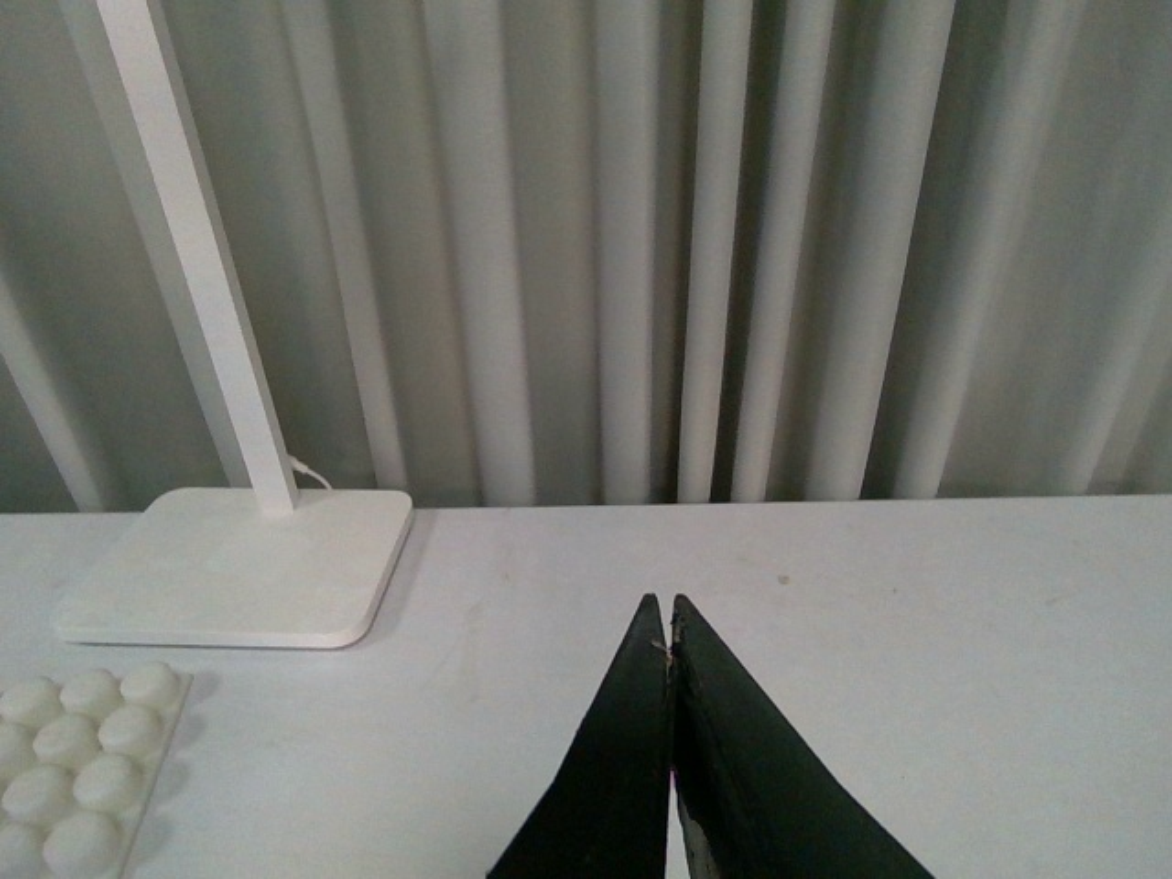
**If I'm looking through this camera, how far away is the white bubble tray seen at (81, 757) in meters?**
0.370 m

